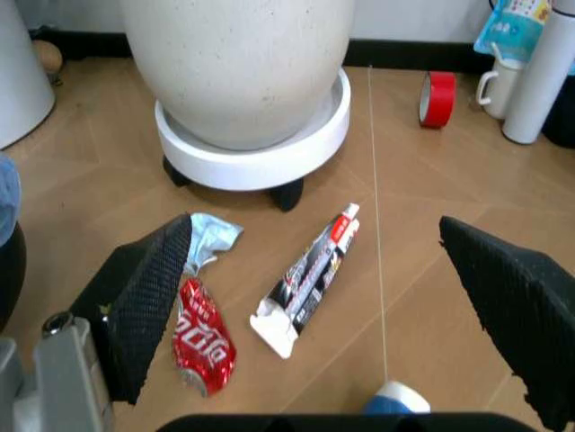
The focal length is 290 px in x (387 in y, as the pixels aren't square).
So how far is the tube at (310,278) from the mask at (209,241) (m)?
0.174 m
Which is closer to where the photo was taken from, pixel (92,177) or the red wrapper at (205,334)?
The red wrapper at (205,334)
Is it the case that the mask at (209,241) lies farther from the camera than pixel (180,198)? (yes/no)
No
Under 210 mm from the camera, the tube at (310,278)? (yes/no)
No
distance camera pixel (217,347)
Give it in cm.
38.6 cm
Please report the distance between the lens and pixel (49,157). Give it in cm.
69.6 cm
